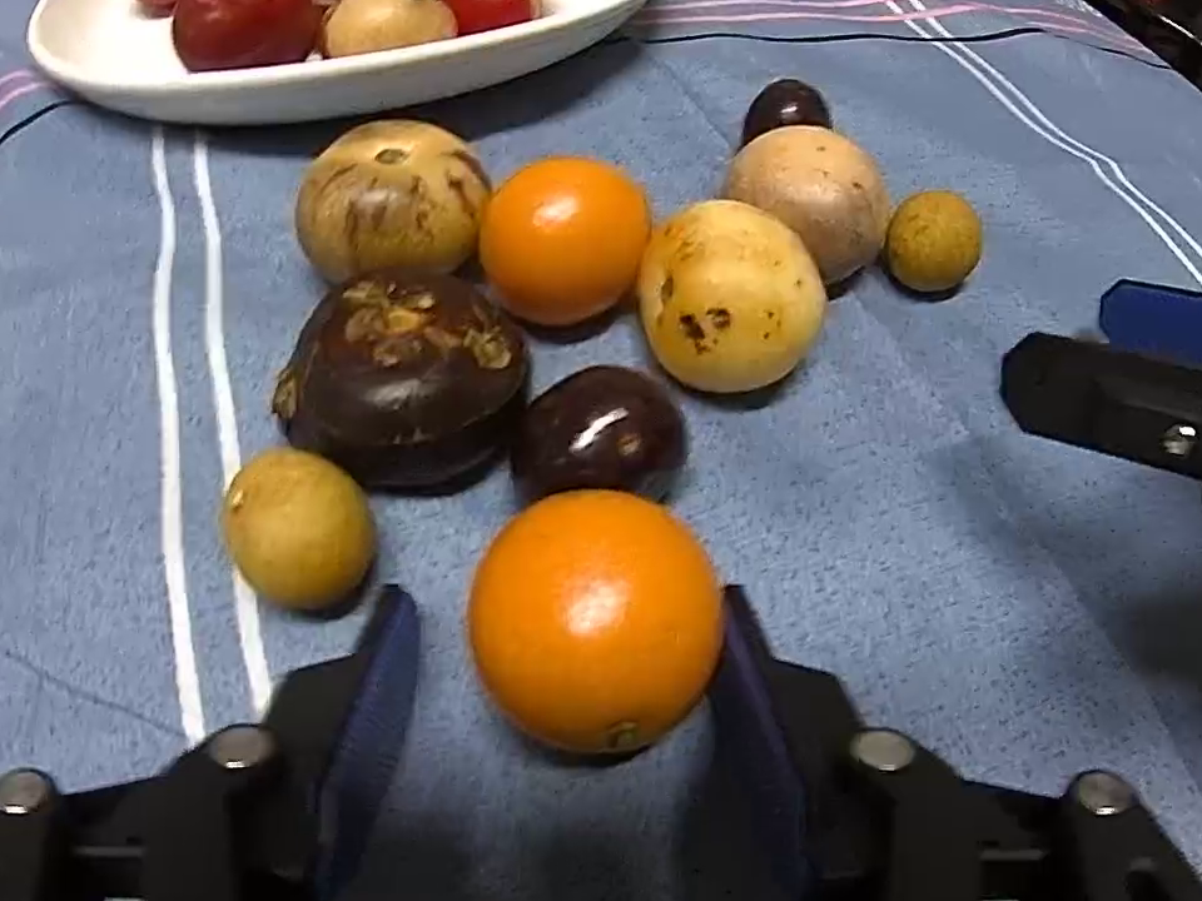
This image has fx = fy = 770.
If the robot picked up the big dark brown fruit at pixel column 405, row 378, it would carry it to the spotted yellow fruit at pixel column 731, row 297 by moving it to the right in the frame.
The vertical direction in the picture that takes the big dark brown fruit at pixel column 405, row 378 to the little yellow fruit at pixel column 296, row 529 is down.
Going from the small dark plum at pixel column 600, row 438 to the little yellow fruit at pixel column 296, row 529 in camera left/right, up/down and forward/back terms: 4.7cm left, 1.4cm down and 0.9cm back.
